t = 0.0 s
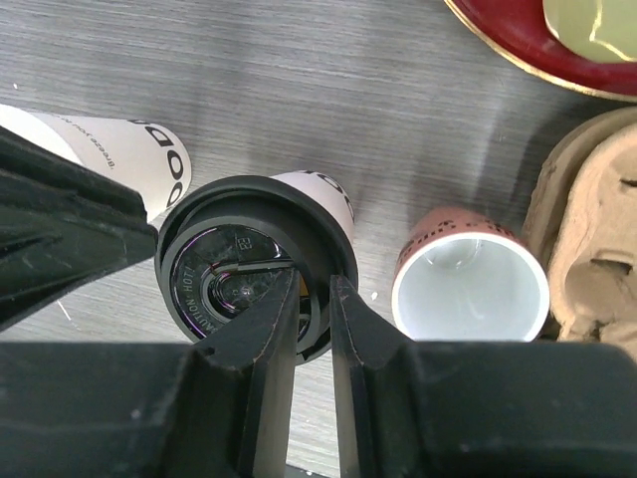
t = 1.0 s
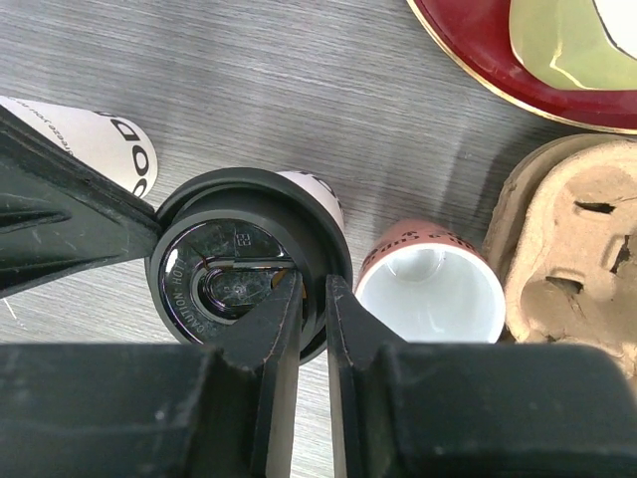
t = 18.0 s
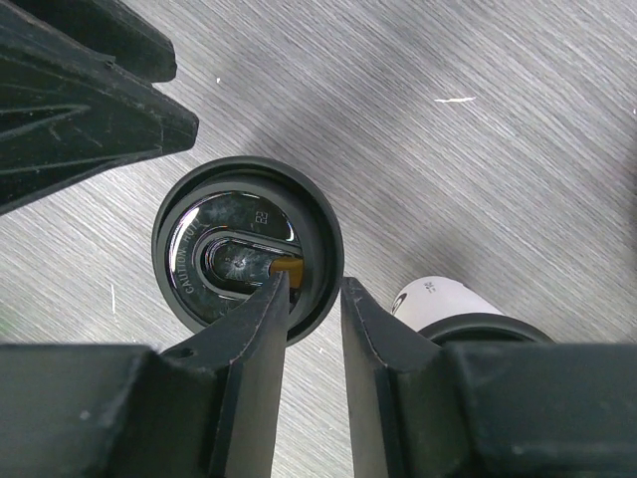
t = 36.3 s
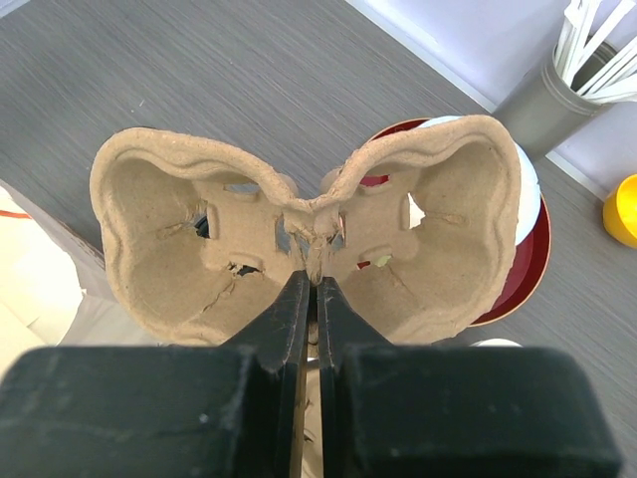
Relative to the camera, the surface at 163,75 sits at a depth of 57 cm.
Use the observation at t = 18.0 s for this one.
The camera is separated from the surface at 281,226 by 16 cm.
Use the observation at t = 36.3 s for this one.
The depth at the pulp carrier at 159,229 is 18 cm.
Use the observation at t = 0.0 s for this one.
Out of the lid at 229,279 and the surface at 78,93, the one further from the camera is the surface at 78,93.
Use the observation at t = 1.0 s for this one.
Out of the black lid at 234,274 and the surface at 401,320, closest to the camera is the black lid at 234,274.
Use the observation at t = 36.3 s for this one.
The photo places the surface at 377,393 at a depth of 3 cm.
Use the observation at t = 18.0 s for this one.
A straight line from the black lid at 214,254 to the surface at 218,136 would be 14 cm long.
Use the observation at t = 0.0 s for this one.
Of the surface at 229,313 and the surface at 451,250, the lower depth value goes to the surface at 229,313.
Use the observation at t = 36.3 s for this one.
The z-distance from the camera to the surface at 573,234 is 58 cm.
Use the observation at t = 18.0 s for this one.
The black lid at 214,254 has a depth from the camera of 16 cm.
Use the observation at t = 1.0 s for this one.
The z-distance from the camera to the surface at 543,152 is 18 cm.
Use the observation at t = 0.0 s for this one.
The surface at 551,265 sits 17 cm from the camera.
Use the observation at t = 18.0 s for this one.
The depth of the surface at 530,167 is 26 cm.
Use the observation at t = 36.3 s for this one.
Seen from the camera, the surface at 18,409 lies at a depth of 3 cm.
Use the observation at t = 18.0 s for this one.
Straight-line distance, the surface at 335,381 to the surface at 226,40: 26 cm.
